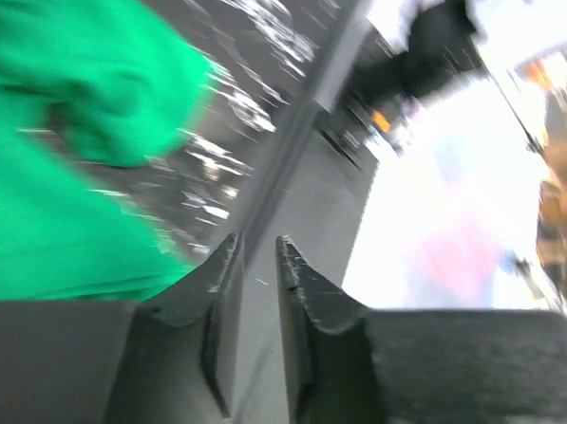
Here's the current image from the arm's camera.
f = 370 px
The green cloth at pixel (59, 40) appears at a camera distance of 23.3 cm.
The green cloth at pixel (59, 40) is positioned to the gripper's left.
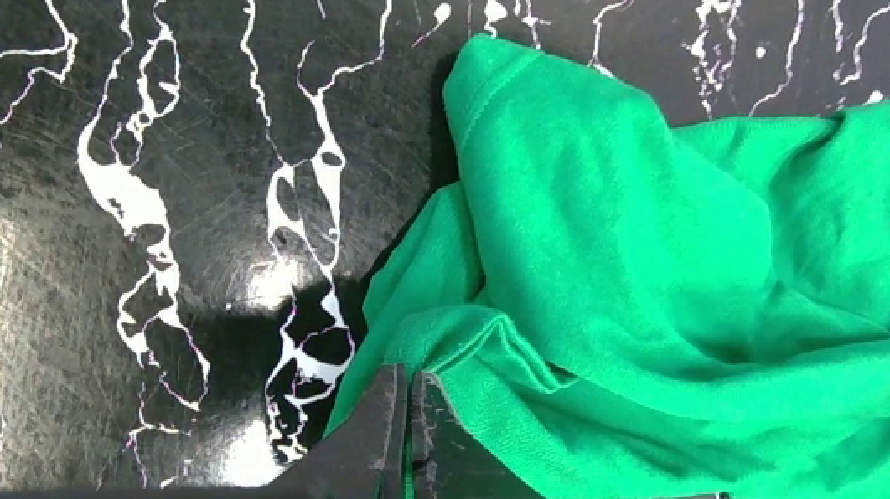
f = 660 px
The green cloth at pixel (654, 308) appears at a camera distance of 21.0 cm.
The green cloth at pixel (654, 308) is positioned to the gripper's right.
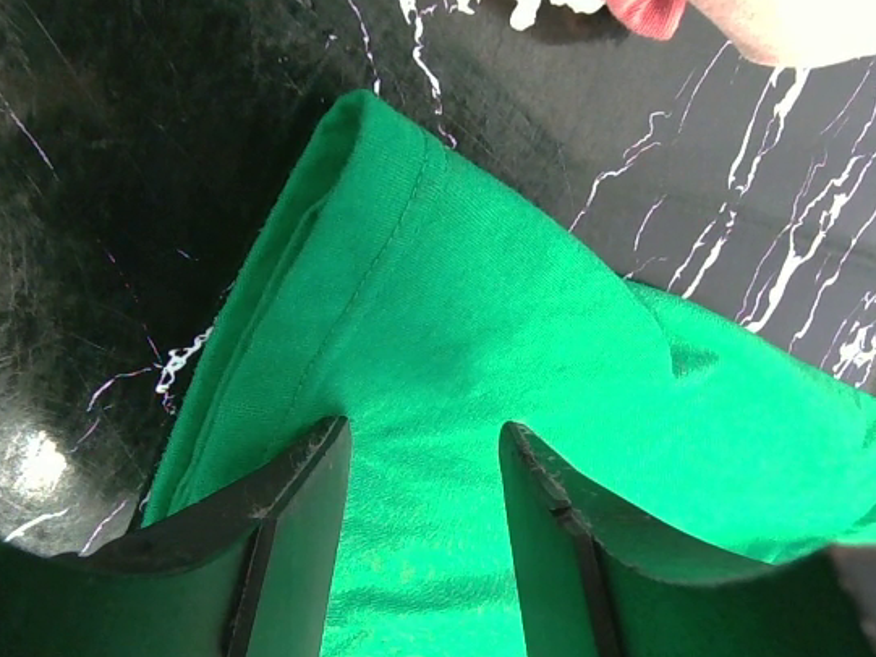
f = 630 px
The green cloth at pixel (410, 300) appears at a camera distance of 13.6 cm.
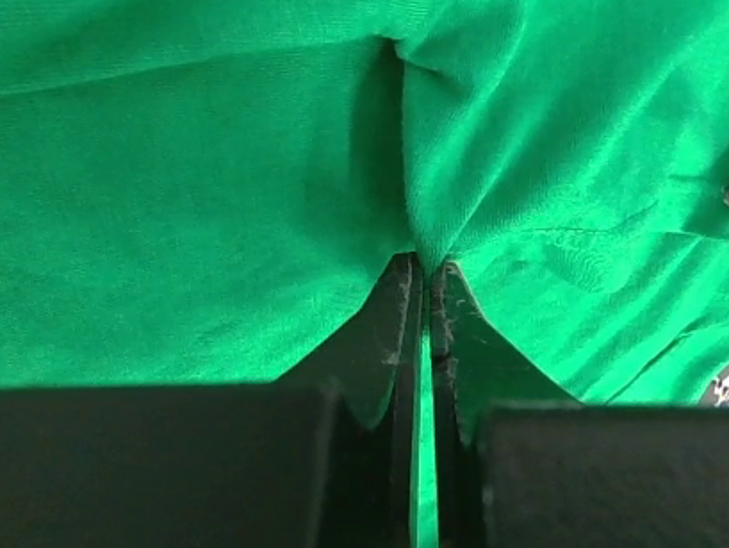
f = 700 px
The green cloth at pixel (230, 29) appears at a camera distance of 11.3 cm.
